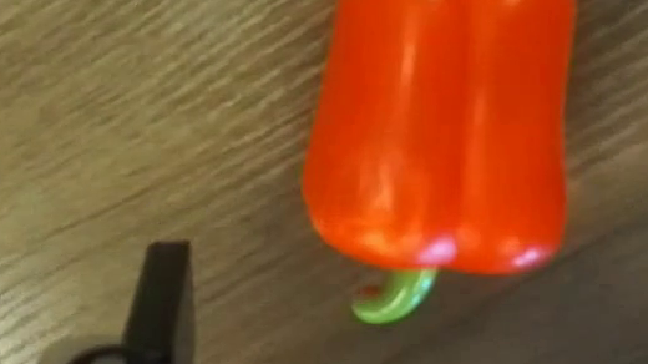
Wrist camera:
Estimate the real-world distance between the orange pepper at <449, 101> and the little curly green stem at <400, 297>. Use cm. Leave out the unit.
6.0
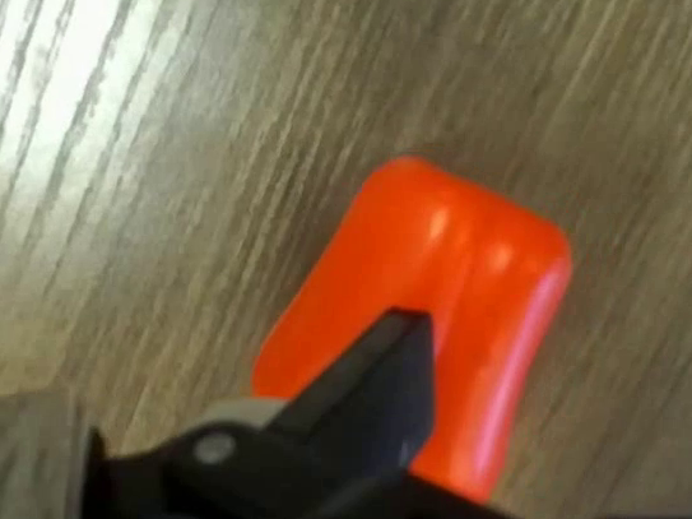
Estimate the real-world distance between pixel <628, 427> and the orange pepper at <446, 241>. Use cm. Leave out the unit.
8.0
